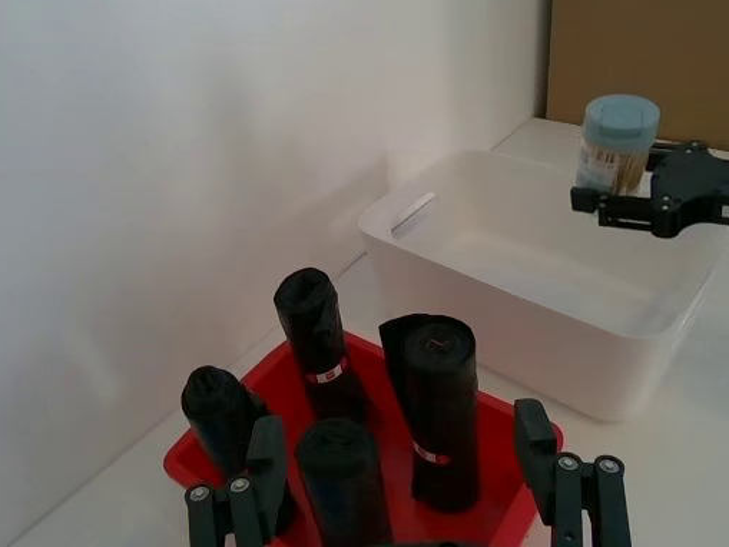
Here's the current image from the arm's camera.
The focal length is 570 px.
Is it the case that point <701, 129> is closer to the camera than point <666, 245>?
No.
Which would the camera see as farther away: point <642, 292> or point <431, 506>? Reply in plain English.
As for point <642, 292> and point <431, 506>, the farther away is point <642, 292>.
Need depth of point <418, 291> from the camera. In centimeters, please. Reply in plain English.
The depth of point <418, 291> is 53 cm.
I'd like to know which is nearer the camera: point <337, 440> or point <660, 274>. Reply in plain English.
Between point <337, 440> and point <660, 274>, the one that comes first in depth is point <337, 440>.
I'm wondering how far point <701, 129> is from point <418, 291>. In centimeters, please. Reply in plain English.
distance from point <418, 291> to point <701, 129> is roughly 58 cm
